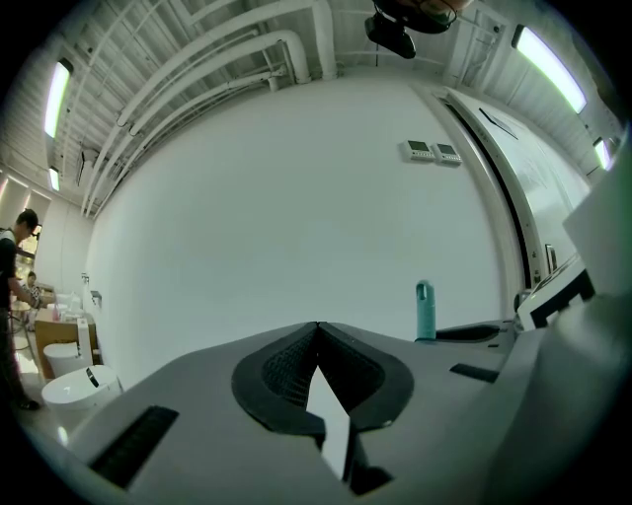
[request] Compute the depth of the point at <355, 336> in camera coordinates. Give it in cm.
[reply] Its depth is about 7.9 centimetres.
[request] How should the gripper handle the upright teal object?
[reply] Close the jaws gently around its sides and keep it upright while lifting.
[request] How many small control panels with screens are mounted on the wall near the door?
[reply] Two
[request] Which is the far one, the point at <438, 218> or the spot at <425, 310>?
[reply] The point at <438, 218>.
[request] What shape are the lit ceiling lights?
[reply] Long and narrow
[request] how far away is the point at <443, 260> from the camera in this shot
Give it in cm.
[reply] Depth: 29.6 centimetres.
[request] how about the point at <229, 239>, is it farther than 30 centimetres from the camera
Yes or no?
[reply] Yes.
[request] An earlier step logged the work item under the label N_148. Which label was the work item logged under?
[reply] The work item was logged under the label N_148.
